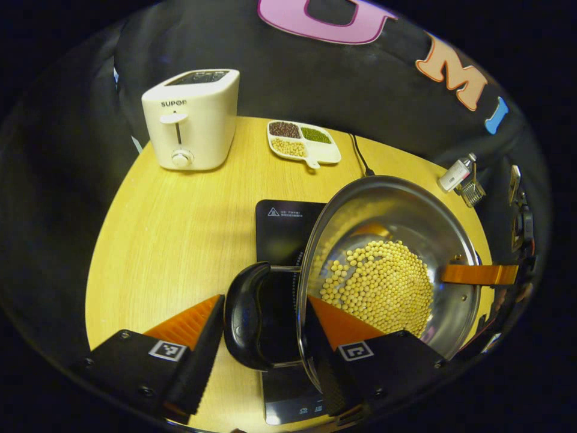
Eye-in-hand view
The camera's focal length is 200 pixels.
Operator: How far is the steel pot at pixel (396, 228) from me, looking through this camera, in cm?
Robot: 22.3 cm.
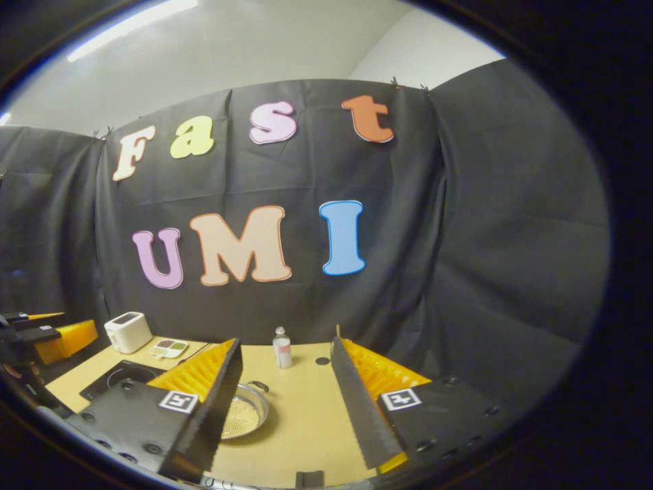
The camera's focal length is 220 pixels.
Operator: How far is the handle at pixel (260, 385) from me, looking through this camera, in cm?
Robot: 53.9 cm.
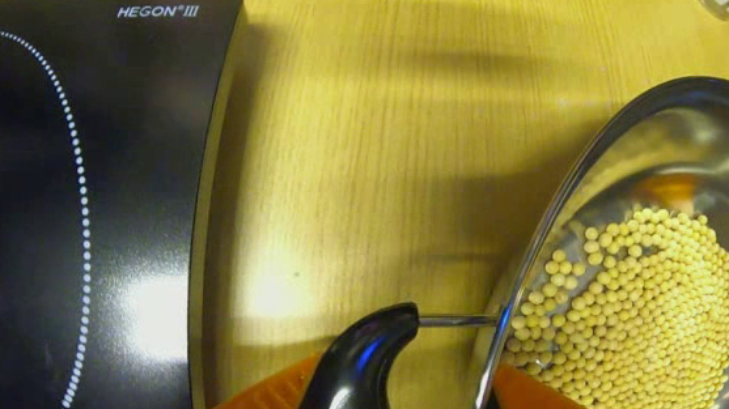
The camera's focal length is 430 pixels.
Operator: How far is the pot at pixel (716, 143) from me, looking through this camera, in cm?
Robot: 14.6 cm.
